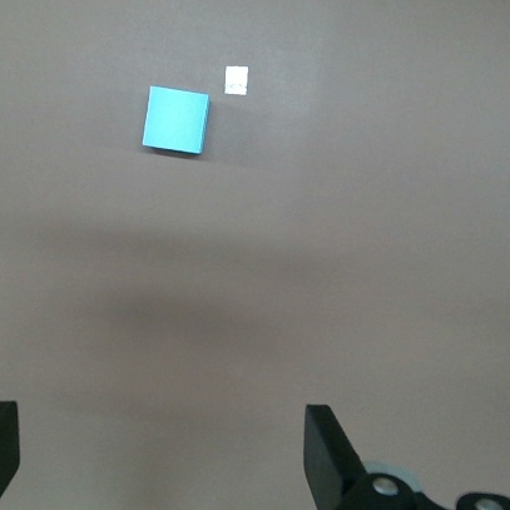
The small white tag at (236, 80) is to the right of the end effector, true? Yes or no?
yes

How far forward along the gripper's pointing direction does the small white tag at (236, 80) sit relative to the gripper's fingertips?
38.9 centimetres

